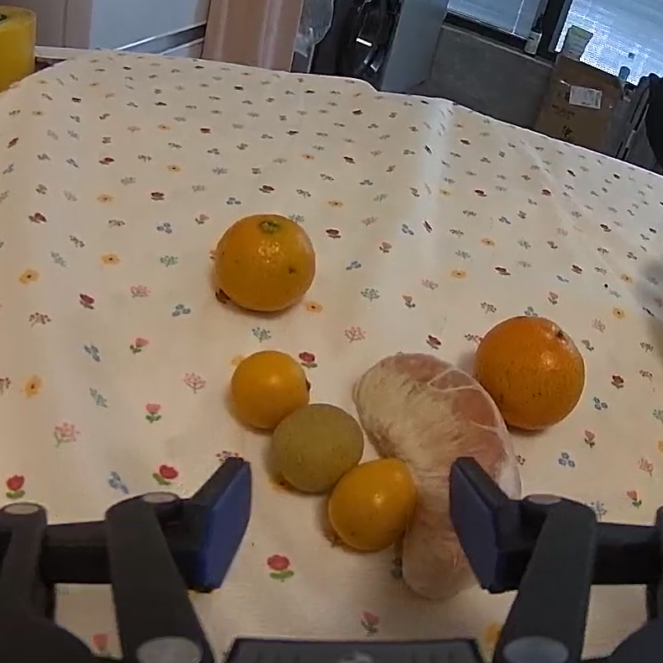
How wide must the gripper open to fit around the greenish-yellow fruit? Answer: about 2.8 centimetres
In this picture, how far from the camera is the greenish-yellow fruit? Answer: about 17.8 centimetres
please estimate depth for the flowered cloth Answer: about 19.5 centimetres
